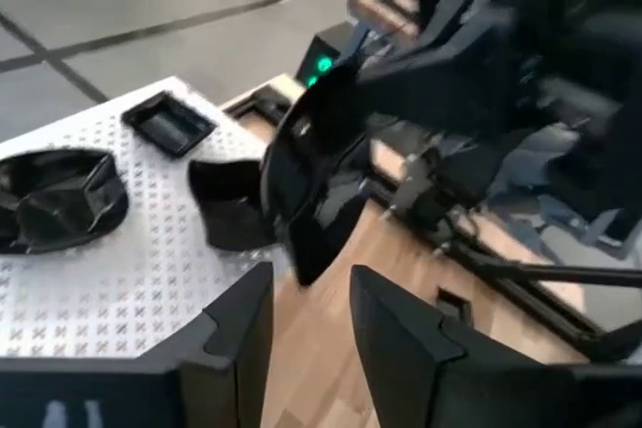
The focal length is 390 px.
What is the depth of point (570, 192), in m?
0.16
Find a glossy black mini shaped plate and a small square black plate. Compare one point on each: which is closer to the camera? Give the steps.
Glossy black mini shaped plate: pixel (50, 196), depth ≈ 26.0 cm
Small square black plate: pixel (171, 126), depth ≈ 35.6 cm
Depths: 26.0 < 35.6
Closer to the camera: glossy black mini shaped plate
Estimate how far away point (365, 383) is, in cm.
45.9
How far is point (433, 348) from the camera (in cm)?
6.2
